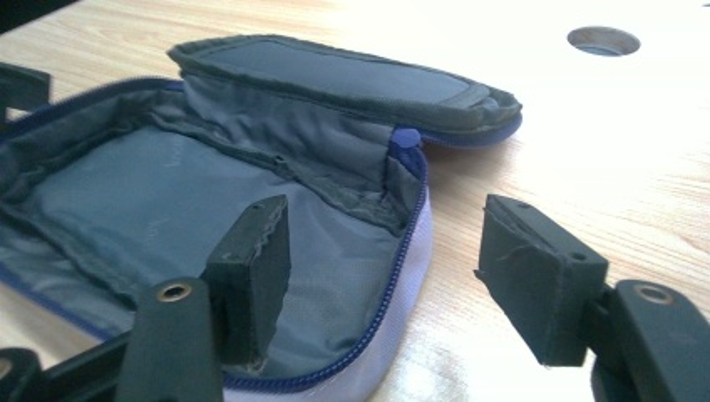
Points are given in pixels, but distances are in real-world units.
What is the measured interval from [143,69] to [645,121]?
14.55 inches

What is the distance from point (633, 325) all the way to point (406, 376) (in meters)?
0.094

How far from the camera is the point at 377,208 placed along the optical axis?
175 mm

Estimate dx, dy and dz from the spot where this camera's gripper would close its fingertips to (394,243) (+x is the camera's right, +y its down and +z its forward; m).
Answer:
(0.009, 0.013, 0.050)

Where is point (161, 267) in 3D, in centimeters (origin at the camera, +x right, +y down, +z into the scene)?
(-8.8, 3.0, 16.5)

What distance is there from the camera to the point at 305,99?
0.190 m

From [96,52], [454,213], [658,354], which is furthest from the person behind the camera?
[96,52]

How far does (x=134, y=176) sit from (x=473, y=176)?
0.188 metres

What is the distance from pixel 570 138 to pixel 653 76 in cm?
9.6

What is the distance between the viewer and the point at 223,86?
222 millimetres

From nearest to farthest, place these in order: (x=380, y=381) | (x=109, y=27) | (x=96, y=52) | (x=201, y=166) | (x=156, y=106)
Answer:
(x=380, y=381) → (x=201, y=166) → (x=156, y=106) → (x=96, y=52) → (x=109, y=27)

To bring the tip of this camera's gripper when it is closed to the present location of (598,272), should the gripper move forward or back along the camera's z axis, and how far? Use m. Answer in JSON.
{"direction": "back", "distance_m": 0.049}

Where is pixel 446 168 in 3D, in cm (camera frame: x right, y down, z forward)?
(5.1, -1.8, 20.2)

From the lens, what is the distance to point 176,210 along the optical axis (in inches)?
7.40

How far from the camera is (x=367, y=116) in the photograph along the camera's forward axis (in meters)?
0.170

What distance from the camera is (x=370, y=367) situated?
0.115m

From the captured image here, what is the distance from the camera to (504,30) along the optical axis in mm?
301

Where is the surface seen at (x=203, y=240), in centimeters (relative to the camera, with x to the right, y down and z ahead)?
(-7.2, 1.9, 17.4)

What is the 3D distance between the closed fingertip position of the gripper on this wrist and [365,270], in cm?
4.7

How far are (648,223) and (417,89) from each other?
4.96 inches

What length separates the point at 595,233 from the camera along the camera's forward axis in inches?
6.58

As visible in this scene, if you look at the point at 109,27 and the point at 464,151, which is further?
the point at 109,27

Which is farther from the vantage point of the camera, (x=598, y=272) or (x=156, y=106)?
(x=156, y=106)

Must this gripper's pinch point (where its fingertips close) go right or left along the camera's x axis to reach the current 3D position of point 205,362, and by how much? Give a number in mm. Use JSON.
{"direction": "left", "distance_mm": 29}

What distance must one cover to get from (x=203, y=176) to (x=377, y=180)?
3.91 inches

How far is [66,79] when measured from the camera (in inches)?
12.06

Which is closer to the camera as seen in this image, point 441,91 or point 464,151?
point 441,91
